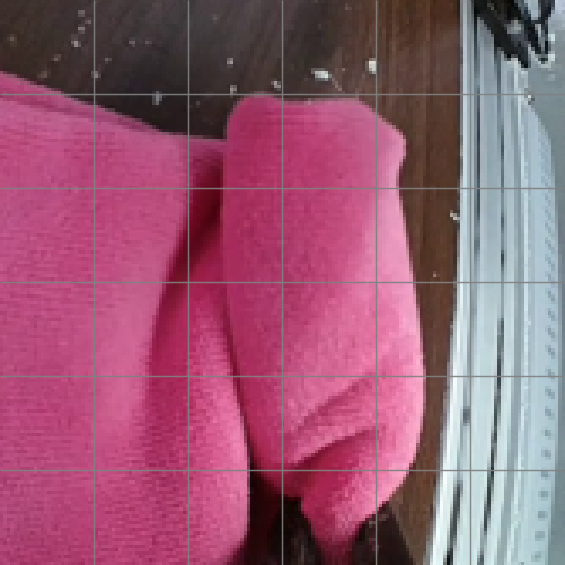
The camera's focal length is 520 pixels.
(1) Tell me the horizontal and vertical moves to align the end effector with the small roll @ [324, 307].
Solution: left: 0.2 cm and up: 4.4 cm
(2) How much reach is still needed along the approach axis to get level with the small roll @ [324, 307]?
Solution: 0.8 cm
